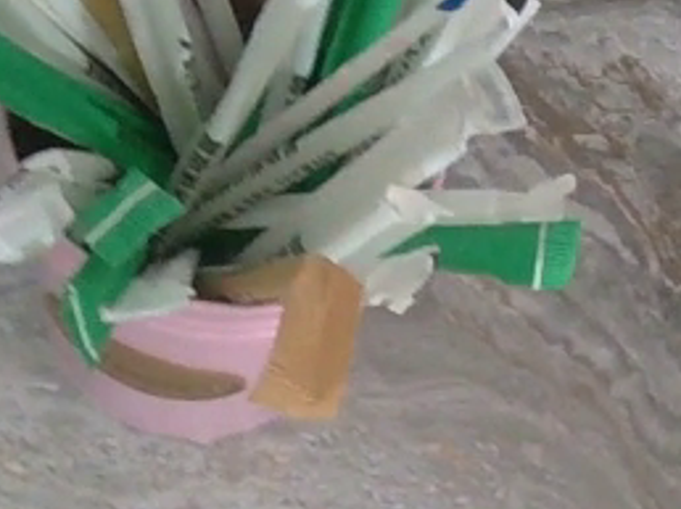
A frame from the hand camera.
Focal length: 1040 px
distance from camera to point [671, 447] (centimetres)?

41.0cm.

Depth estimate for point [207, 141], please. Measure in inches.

10.3in.

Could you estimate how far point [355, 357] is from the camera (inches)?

15.7in.

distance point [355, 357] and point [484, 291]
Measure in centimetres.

6.1cm.

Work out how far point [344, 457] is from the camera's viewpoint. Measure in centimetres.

38.4cm.

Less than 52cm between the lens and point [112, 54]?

Yep.

